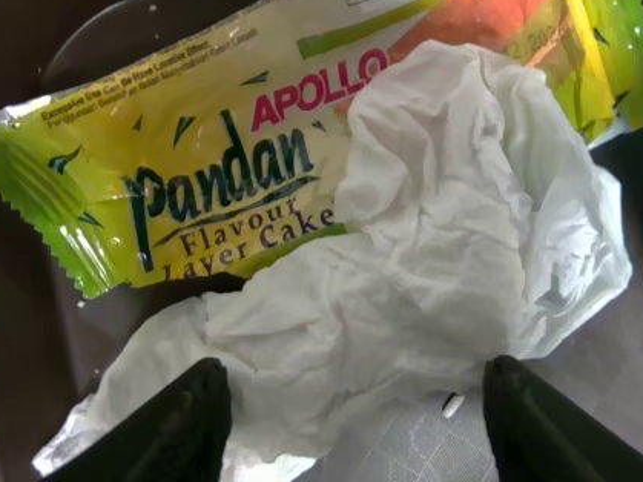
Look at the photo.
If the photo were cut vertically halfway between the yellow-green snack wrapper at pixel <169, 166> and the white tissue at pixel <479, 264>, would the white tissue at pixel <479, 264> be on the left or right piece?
right
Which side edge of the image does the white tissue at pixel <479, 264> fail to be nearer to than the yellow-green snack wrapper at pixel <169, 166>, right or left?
left
